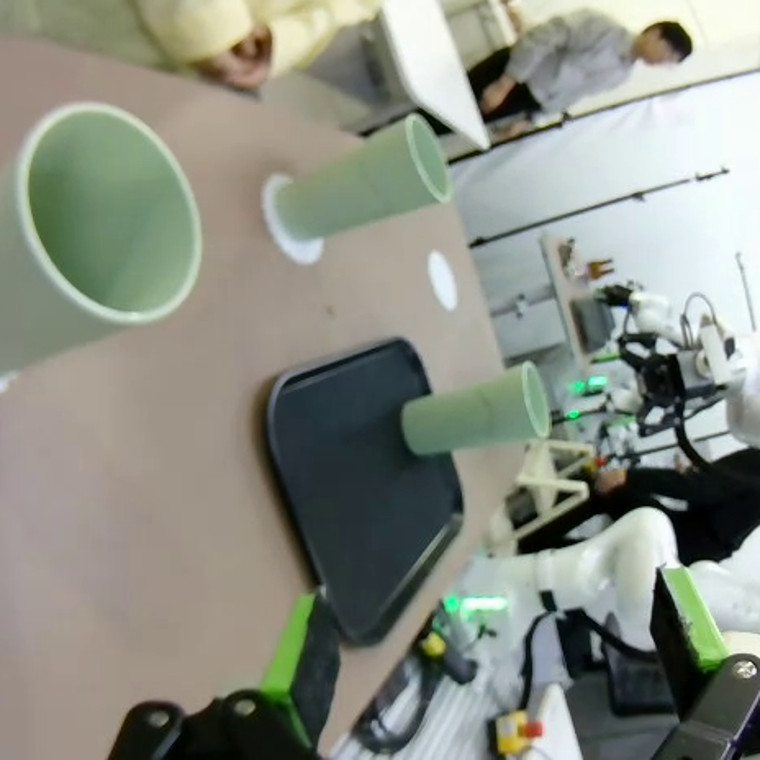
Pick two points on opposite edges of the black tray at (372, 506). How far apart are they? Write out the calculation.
Physical size: about 26.1 cm
Opposite edges: (331, 362), (406, 603)
Apparent size = sqrt((406 - 331)^2 + (603 - 362)^2) = 252 px
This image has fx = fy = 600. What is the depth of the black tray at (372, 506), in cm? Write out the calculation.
Distance from the camera = focal length * physical size / apparent size = 600 * 26.1 / 252 = 62.1 cm
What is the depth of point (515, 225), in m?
2.799
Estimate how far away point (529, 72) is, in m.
2.220
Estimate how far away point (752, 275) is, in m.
2.652
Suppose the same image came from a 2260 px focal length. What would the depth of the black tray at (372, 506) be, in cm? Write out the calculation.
Distance from the camera = focal length * physical size / apparent size = 2260 * 26.1 / 252 = 234.1 cm
